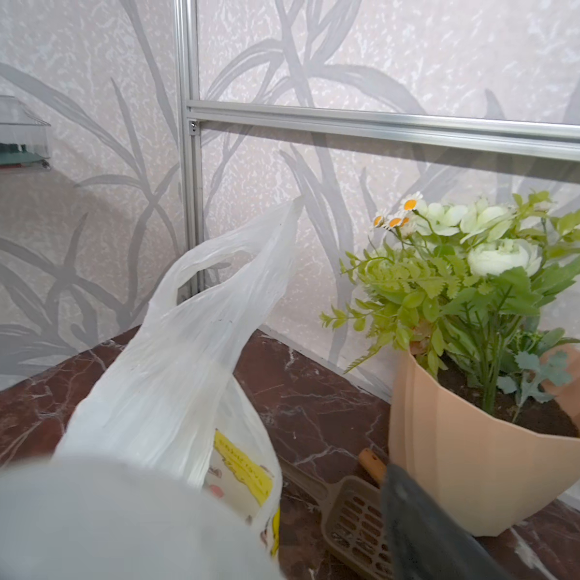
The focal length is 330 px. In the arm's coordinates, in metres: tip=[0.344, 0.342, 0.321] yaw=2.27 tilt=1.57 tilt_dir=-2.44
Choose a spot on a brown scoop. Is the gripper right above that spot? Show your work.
Brown scoop: pixel (348, 500)
Where the gripper would land: below the image
Gap right in the image ≈ 0.120 m
Gap up in the image ≈ 0.191 m
Image right, in the arm's axes = (cos(yaw), sin(yaw)) = (cos(2.27), sin(2.27)) = (-0.644, 0.765)
Image up, in the arm's axes = (-sin(yaw), cos(yaw)) = (-0.765, -0.644)
Move = gap right * image right + gap up * image up = 0.120 * (-0.644, 0.765) + 0.191 * (-0.765, -0.644) = (-0.223, -0.031) m
New position = tip + move = (0.344, 0.342) + (-0.223, -0.031) = (0.121, 0.311) m
Length of the move = sqrt((-0.223)^2 + (-0.031)^2) = 0.225 m
Lined up (within 0.02 m)? 0.225 >= 0.02, so no
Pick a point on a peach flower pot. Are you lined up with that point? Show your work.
Peach flower pot: pixel (493, 470)
Where the gripper would land: below the image
Gap right in the image ≈ 0.227 m
Gap up in the image ≈ 0.145 m
Image right, in the arm's axes = (cos(yaw), sin(yaw)) = (cos(2.27), sin(2.27)) = (-0.644, 0.765)
Image up, in the arm's axes = (-sin(yaw), cos(yaw)) = (-0.765, -0.644)
Move = gap right * image right + gap up * image up = 0.227 * (-0.644, 0.765) + 0.145 * (-0.765, -0.644) = (-0.257, 0.080) m
New position = tip + move = (0.344, 0.342) + (-0.257, 0.080) = (0.087, 0.422) m
Length of the move = sqrt((-0.257)^2 + 0.080^2) = 0.269 m
Lined up (within 0.02 m)? 0.269 >= 0.02, so no
